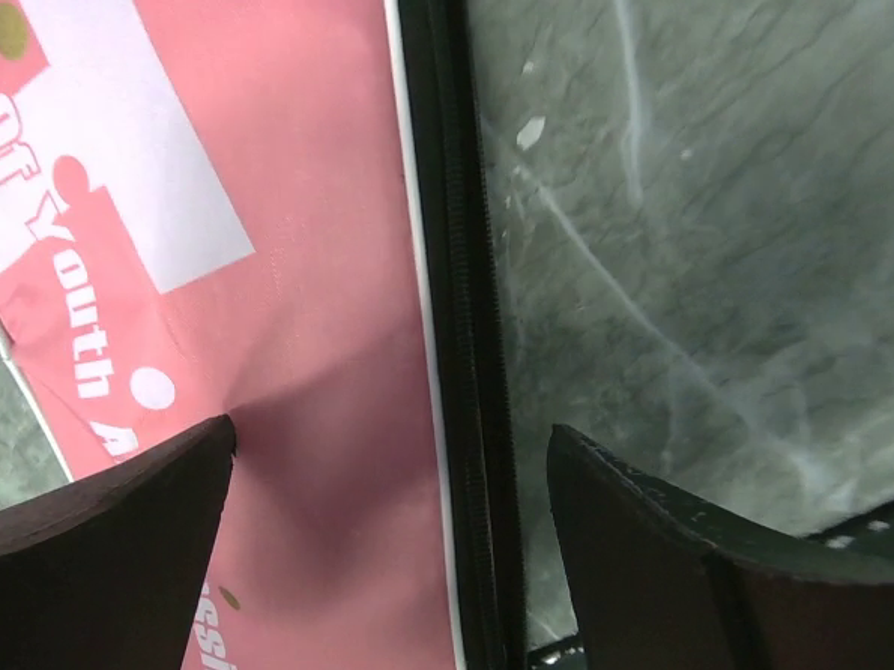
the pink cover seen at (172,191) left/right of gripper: left
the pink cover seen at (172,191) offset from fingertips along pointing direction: 3.5 cm
